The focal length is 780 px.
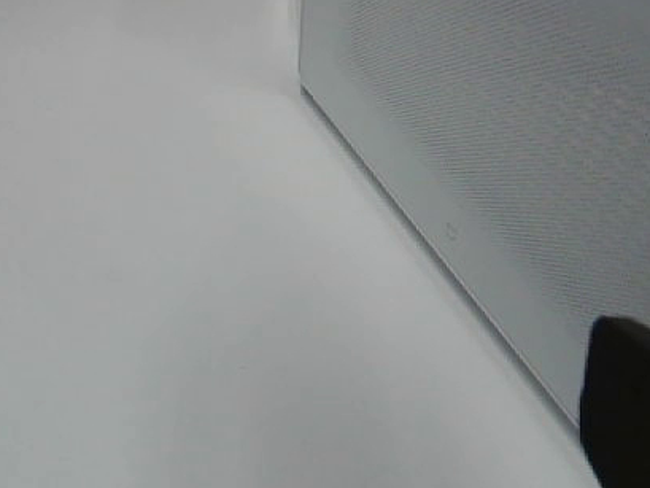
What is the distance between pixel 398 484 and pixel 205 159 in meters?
0.223

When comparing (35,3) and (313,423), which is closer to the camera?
(313,423)

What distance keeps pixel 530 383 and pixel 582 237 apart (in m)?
0.100

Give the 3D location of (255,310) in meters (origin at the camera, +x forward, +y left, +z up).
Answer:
(0.413, 0.037, -0.035)

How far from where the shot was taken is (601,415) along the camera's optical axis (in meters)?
0.121

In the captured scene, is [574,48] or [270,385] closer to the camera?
[574,48]

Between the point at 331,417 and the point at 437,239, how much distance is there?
0.116 metres

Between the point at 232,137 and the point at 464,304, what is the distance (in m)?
0.179

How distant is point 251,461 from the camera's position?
364 mm

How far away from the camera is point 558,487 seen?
36.4 centimetres

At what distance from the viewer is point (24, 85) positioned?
1.693 ft

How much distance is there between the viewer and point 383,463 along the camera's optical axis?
367mm

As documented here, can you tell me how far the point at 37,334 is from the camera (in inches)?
15.73

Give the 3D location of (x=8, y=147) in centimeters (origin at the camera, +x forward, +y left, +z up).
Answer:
(48.0, 19.8, 6.0)

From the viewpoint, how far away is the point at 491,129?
1.141ft

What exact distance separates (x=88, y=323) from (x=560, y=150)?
246 mm

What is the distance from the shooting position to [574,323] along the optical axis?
34.8cm

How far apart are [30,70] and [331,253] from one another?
0.256 meters

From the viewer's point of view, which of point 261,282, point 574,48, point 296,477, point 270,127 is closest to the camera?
point 574,48

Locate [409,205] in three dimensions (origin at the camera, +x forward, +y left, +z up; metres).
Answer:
(0.450, -0.048, 0.022)

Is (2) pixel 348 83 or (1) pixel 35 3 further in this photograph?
(1) pixel 35 3

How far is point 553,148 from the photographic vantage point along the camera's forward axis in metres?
0.316

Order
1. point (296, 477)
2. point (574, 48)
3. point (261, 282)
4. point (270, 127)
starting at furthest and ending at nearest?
point (270, 127), point (261, 282), point (296, 477), point (574, 48)
